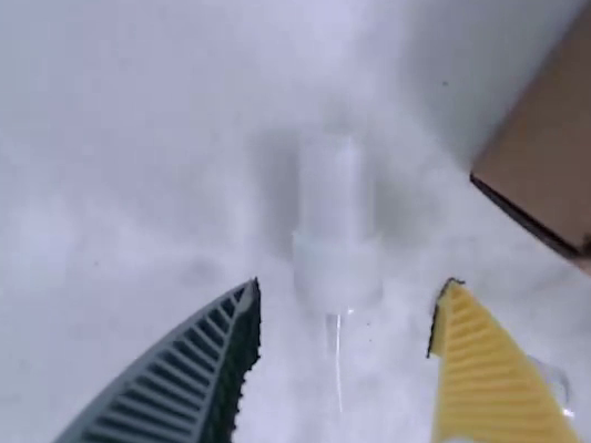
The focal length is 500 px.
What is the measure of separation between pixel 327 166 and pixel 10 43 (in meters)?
0.084

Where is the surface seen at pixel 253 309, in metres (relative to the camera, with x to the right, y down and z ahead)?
(-0.010, 0.021, 0.120)

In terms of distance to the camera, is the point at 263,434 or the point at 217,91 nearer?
the point at 217,91

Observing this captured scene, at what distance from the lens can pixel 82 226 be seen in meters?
0.136

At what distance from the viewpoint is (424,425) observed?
0.159 m

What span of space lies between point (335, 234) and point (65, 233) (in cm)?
7.3

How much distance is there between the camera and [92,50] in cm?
12.4

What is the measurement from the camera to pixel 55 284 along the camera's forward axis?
0.464 feet

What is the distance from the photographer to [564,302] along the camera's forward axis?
5.70 inches

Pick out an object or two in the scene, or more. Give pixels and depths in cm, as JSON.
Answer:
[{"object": "box", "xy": [573, 150], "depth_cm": 10.1}, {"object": "table", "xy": [107, 116], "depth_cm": 12.8}]

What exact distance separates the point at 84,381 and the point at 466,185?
0.125 m

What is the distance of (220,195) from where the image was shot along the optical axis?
134 mm

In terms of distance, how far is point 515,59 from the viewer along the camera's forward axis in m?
0.127

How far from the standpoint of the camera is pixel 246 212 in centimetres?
13.6

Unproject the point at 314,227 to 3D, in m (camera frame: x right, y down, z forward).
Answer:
(0.005, 0.002, 0.137)

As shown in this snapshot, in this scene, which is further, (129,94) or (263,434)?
(263,434)
